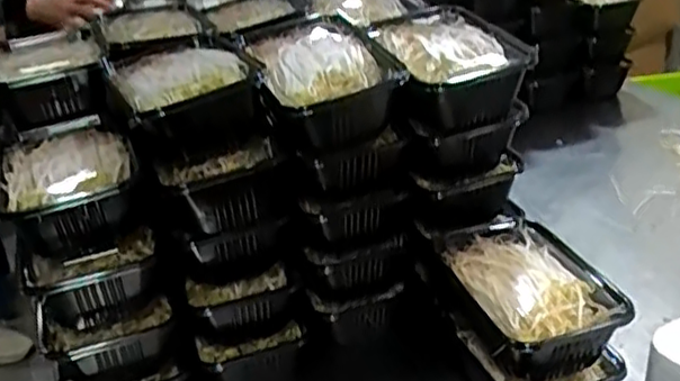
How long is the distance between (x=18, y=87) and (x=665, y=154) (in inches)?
35.72

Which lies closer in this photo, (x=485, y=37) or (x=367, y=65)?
(x=367, y=65)

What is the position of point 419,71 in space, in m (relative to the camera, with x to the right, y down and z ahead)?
(0.074, -0.112, 0.683)

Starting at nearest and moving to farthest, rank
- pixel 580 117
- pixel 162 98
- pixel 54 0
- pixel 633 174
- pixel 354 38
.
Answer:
pixel 162 98 < pixel 354 38 < pixel 633 174 < pixel 54 0 < pixel 580 117

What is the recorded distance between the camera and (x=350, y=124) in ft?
2.100

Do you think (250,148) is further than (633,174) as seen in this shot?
No

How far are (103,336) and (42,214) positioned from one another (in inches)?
5.25

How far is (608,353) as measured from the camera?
65.4cm

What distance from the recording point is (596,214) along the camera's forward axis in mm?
985

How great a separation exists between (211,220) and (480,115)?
26.6 centimetres

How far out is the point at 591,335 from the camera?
0.604 m

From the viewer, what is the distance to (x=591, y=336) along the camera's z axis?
0.605 metres

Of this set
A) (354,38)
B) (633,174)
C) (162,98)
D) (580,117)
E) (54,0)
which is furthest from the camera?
(580,117)

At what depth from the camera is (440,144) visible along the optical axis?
0.686 meters

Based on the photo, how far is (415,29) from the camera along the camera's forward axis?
0.746 meters

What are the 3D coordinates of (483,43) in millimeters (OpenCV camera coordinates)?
(138, -142, 701)

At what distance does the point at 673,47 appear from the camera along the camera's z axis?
2426 millimetres

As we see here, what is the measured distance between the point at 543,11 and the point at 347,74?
69.2 cm

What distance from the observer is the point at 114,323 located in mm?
645

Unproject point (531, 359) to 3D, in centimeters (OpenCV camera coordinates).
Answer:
(15.9, 14.0, 60.4)

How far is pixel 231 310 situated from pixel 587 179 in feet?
2.046

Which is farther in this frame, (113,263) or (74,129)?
(74,129)

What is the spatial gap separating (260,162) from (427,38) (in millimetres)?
219
